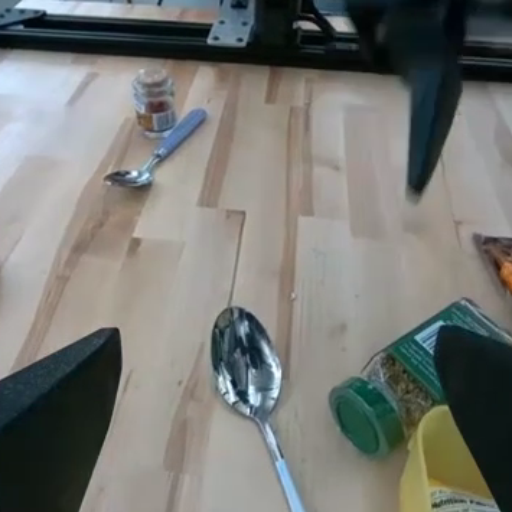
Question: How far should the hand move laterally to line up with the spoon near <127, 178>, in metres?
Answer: The left-right offset of the spoon near <127, 178> with respect to the end effector is 0.106 metres to the left.

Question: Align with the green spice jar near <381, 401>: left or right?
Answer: The lateral correction needed for the green spice jar near <381, 401> is to the right.

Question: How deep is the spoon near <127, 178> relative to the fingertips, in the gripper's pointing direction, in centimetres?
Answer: Along the gripper's pointing direction, the spoon near <127, 178> lies ahead of the fingertips by 31.3 centimetres.

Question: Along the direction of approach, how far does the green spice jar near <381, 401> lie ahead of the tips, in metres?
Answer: The gripper's remaining advance to be level with the green spice jar near <381, 401> is 0.106 metres.

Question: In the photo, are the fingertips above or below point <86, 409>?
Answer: The fingertips appear above point <86, 409> in the photo.

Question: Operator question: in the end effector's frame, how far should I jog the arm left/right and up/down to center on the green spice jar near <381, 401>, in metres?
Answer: In the gripper frame, pointing the fingers straight at the green spice jar near <381, 401> calls for a shift of 0.064 metres to the right and 0.093 metres down.

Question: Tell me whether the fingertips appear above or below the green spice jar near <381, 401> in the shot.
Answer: In the shot, the fingertips are above the green spice jar near <381, 401>.

